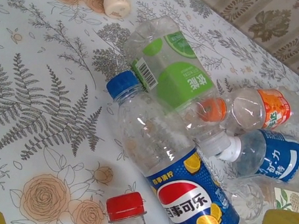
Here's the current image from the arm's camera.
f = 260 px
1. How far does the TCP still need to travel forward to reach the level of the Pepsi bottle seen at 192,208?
9.7 cm
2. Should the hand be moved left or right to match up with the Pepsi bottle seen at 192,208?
Right
